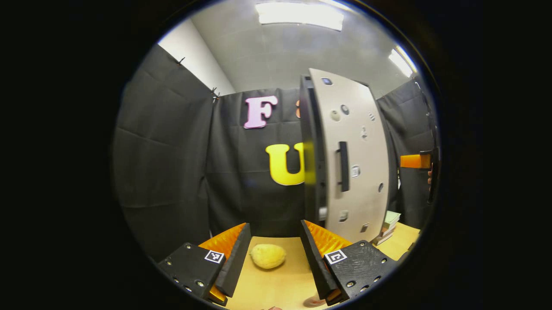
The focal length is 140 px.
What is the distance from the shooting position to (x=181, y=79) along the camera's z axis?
0.936 m

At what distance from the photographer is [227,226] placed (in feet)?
3.265

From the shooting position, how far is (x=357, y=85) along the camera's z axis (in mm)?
492
